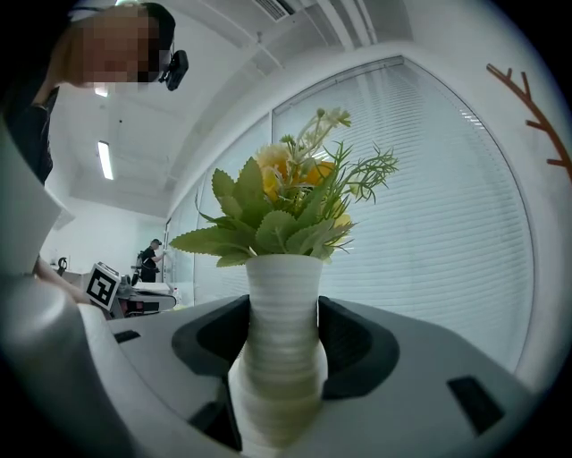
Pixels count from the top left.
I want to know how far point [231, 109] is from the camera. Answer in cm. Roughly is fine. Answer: 128cm
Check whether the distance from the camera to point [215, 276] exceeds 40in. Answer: no
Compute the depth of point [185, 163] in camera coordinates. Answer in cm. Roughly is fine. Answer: 206cm
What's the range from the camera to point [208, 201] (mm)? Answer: 1045mm
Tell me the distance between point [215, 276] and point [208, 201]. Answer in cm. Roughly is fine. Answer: 63cm
